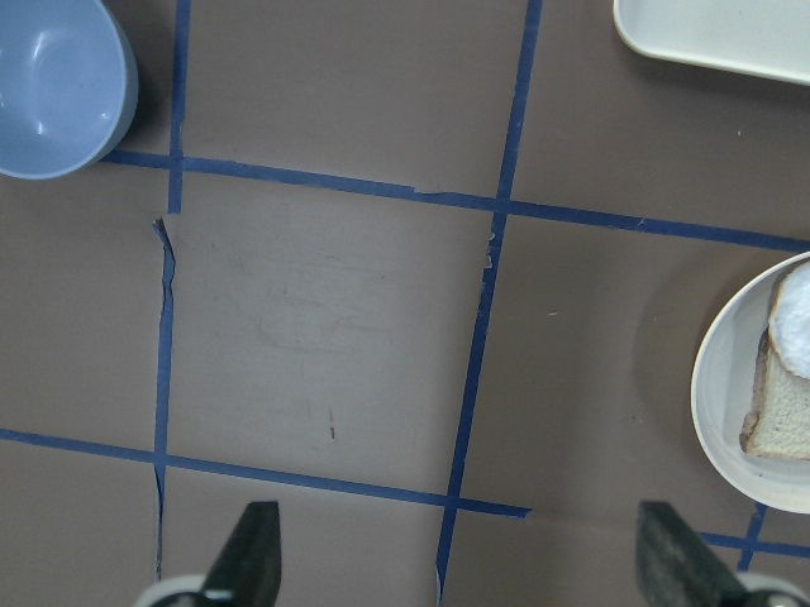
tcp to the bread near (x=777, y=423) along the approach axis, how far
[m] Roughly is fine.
0.26 m in the pointing direction.
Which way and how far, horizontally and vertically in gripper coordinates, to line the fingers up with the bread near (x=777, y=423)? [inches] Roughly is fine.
The gripper should go 10 in right and 2 in down.
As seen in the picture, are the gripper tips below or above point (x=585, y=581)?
The gripper tips appear above point (x=585, y=581) in the picture.
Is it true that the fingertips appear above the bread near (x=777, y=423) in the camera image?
No.
